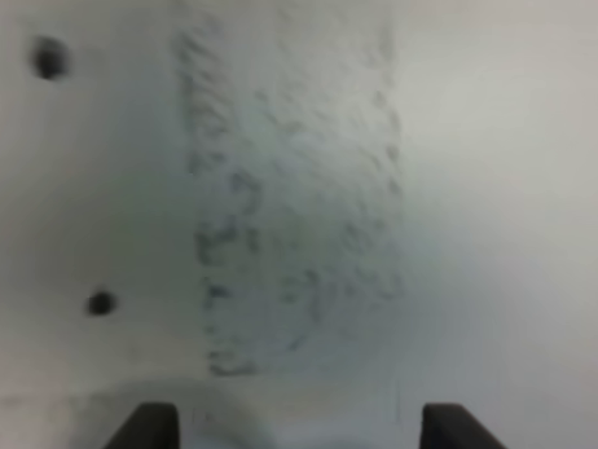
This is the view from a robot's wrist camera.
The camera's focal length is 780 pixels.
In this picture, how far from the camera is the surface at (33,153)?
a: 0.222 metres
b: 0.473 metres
a

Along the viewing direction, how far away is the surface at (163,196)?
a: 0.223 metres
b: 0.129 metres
a

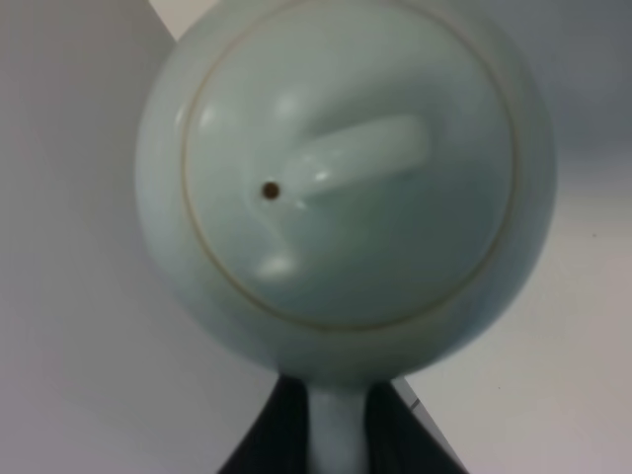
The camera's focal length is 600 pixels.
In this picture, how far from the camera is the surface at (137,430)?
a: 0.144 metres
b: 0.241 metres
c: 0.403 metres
c

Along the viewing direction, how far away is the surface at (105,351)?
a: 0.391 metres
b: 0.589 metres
a

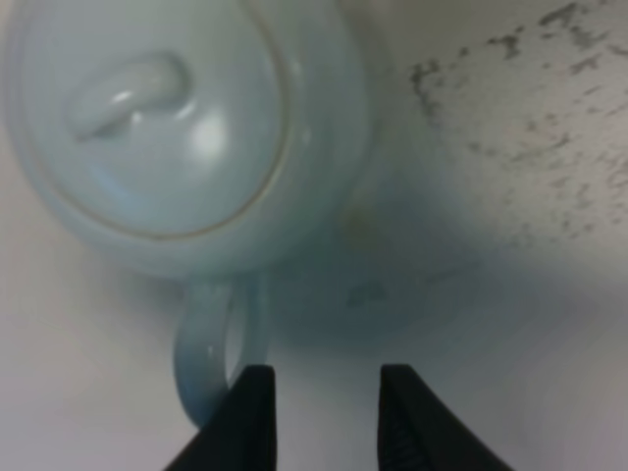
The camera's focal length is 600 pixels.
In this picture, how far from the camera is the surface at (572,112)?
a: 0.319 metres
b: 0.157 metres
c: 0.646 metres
b

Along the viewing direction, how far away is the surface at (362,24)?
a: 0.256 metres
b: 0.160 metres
b

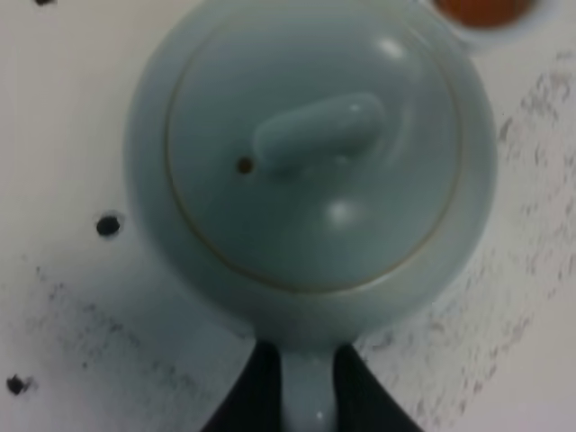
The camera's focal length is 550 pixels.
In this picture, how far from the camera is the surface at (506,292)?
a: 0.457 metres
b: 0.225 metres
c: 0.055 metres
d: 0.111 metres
b

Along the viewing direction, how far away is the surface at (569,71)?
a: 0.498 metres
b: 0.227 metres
b

